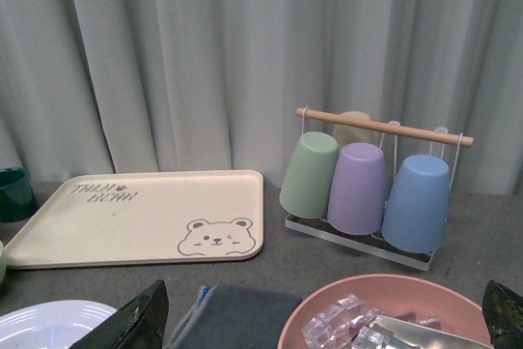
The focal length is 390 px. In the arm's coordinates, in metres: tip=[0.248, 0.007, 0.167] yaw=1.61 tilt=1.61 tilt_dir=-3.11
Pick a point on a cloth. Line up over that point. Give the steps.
Cloth: at (222, 344)
Going straight down, the gripper lands: below the picture
Gap right in the picture ≈ -0.085 m
Gap up in the picture ≈ 0.217 m
Picture right, in the arm's axes = (cos(yaw), sin(yaw)) = (cos(1.61), sin(1.61)) = (-0.039, 0.999)
Picture up, in the arm's axes = (-sin(yaw), cos(yaw)) = (-0.999, -0.039)
Move = gap right · picture right + gap up · picture up = -0.085 · (-0.039, 0.999) + 0.217 · (-0.999, -0.039) = (-0.213, -0.093) m
Target = tip + move = (0.248, 0.007) + (-0.213, -0.093) = (0.035, -0.086) m
Distance to move = √((-0.213)² + (-0.093)²) = 0.232 m
Lined up before the move (within 0.02 m)? 0.232 ≥ 0.02, so no
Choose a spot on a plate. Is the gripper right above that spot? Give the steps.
Plate: at (18, 343)
Going straight down, the gripper lands: below the picture
Gap right in the picture ≈ -0.301 m
Gap up in the picture ≈ 0.212 m
Picture right, in the arm's axes = (cos(yaw), sin(yaw)) = (cos(1.61), sin(1.61)) = (-0.039, 0.999)
Picture up, in the arm's axes = (-sin(yaw), cos(yaw)) = (-0.999, -0.039)
Move = gap right · picture right + gap up · picture up = -0.301 · (-0.039, 0.999) + 0.212 · (-0.999, -0.039) = (-0.200, -0.309) m
Target = tip + move = (0.248, 0.007) + (-0.200, -0.309) = (0.048, -0.302) m
Distance to move = √((-0.200)² + (-0.309)²) = 0.368 m
Lined up (within 0.02 m)? 0.368 ≥ 0.02, so no
